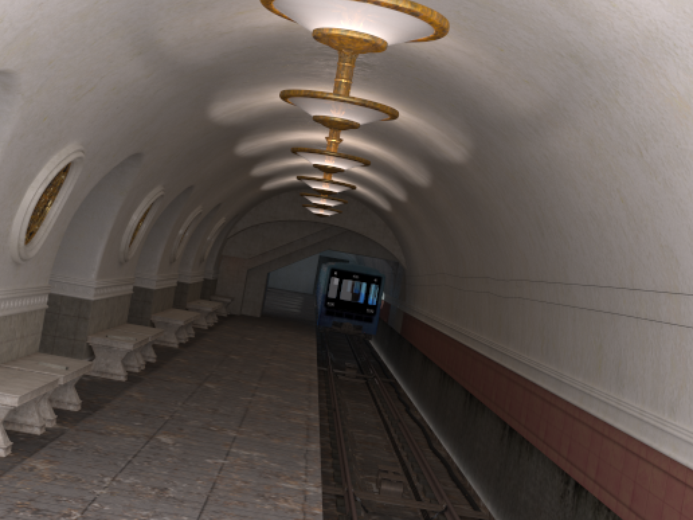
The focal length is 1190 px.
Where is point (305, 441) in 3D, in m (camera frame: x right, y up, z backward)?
(-0.45, -1.98, -12.99)

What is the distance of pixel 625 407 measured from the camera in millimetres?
10205

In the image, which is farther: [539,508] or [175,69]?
[539,508]

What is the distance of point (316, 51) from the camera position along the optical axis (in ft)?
38.4

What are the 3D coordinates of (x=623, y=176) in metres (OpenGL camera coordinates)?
(2.11, 0.63, -9.10)

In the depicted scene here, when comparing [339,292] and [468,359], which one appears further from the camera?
[339,292]

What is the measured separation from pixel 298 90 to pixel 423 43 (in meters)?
1.37

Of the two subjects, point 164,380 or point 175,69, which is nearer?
point 175,69

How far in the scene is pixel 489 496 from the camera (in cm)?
1655

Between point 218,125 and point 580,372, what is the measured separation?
6185 millimetres

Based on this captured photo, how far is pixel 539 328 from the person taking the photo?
565 inches

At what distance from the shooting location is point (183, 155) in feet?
53.6

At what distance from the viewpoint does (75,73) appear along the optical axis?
908 centimetres

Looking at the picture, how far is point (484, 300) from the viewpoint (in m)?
19.0

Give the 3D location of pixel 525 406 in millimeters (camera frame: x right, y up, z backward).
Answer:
(2194, -1792, -14595)

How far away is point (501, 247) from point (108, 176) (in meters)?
5.36

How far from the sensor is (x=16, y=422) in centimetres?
1063

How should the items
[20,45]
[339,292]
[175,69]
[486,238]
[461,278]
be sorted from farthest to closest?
[339,292]
[461,278]
[486,238]
[175,69]
[20,45]

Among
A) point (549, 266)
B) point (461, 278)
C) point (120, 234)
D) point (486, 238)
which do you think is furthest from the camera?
point (461, 278)

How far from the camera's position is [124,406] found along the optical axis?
1324 centimetres

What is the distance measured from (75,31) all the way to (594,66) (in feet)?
11.5

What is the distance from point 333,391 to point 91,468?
55.3ft

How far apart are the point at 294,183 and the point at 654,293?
21.9 meters
